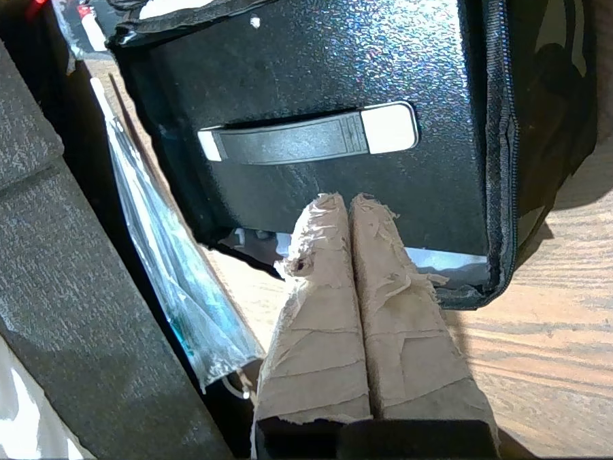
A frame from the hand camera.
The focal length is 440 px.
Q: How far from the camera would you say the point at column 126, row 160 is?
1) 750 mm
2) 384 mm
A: 1
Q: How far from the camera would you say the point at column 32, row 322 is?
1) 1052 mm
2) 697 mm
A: 2
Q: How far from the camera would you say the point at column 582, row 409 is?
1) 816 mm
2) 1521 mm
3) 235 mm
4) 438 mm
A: 4
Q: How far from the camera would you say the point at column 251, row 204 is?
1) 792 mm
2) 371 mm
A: 2
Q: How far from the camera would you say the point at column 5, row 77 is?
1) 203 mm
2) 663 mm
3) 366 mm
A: 2
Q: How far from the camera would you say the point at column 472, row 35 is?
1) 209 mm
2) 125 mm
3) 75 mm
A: 1
